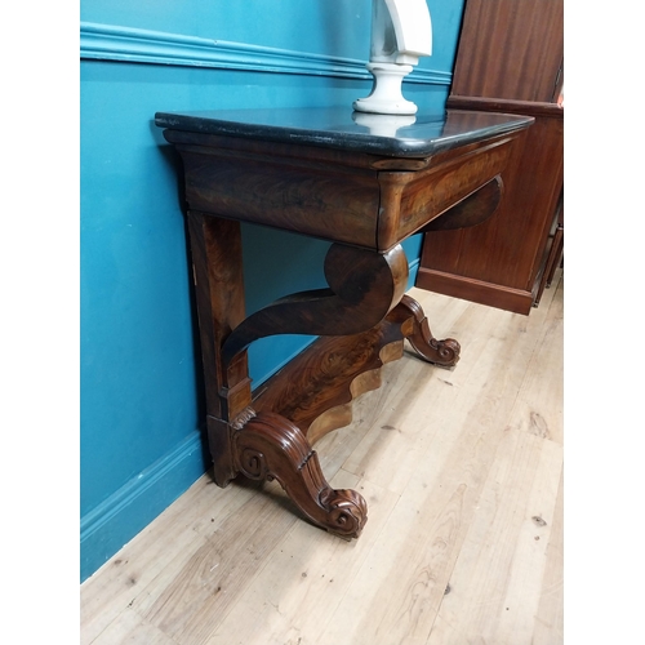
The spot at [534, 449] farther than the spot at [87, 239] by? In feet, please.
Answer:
2.5
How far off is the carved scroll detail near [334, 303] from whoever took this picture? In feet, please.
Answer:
4.7
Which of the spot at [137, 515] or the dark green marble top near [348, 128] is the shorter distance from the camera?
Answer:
dark green marble top near [348, 128]
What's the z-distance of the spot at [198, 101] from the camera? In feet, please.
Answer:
5.0
